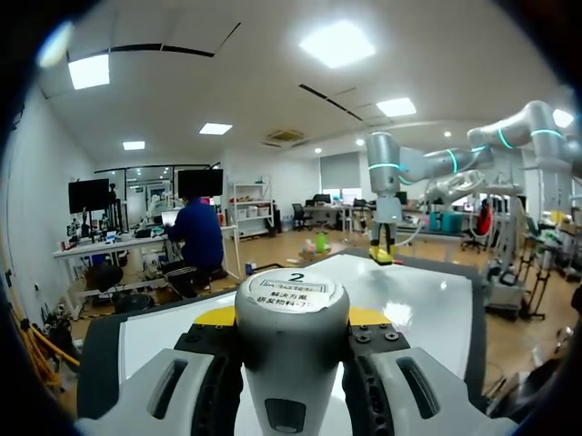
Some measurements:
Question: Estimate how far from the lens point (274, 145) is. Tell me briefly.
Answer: Along the camera's viewing axis, point (274, 145) is 5.10 meters out.

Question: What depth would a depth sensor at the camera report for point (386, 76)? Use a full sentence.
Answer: The distance from the camera to point (386, 76) comes out to 1.74 meters.

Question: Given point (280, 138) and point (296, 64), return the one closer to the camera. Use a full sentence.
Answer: Looking at point (280, 138) and point (296, 64), what sits nearer the lens is point (296, 64).

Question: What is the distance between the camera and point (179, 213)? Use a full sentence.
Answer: In this image, the depth of point (179, 213) is roughly 1.47 meters.

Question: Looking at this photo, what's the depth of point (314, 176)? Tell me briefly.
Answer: Point (314, 176) is at a depth of 6.43 meters.

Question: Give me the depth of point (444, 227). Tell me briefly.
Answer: Measured from the camera, point (444, 227) is 1.26 meters away.

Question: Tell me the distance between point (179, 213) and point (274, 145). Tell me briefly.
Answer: As the crow flies, point (179, 213) to point (274, 145) is 4.23 meters.

